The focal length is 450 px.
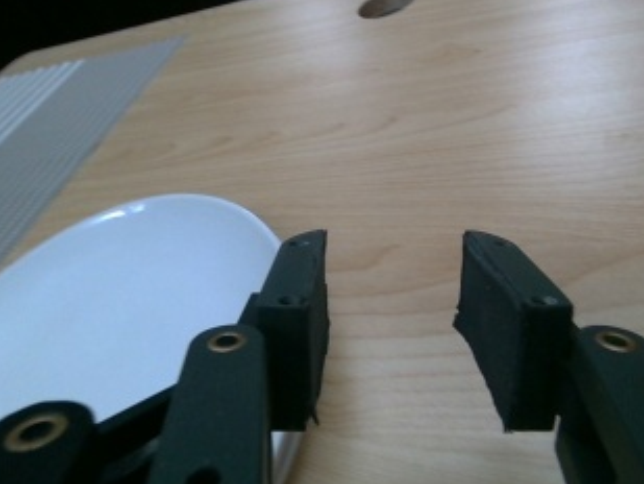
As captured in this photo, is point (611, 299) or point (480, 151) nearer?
point (611, 299)

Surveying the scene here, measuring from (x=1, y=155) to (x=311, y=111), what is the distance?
0.32 meters

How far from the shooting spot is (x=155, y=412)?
0.07 metres

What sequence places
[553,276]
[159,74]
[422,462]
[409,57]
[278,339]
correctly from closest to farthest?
[278,339], [422,462], [553,276], [409,57], [159,74]

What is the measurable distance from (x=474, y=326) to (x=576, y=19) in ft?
0.87

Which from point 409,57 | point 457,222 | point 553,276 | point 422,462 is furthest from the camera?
point 409,57

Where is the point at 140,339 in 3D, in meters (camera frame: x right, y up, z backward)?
(-0.084, -0.045, -0.218)

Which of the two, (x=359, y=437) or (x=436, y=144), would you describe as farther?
(x=436, y=144)

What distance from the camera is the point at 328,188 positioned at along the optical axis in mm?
248

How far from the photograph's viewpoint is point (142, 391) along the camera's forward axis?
200 mm

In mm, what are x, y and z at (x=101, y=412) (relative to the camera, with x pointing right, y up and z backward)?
(-94, -73, -202)

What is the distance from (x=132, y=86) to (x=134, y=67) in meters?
0.04

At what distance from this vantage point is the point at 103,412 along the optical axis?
202 millimetres

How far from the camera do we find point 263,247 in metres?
0.20

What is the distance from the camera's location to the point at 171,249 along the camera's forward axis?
9.40 inches

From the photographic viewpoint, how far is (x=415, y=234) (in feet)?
0.68

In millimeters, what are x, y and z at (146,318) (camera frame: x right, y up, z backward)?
(-83, -36, -224)

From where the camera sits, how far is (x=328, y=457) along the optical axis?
0.16 metres

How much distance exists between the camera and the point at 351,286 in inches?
7.94

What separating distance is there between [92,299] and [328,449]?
0.15 meters

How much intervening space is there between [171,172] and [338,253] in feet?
0.52

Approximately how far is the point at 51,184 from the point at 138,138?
0.248ft
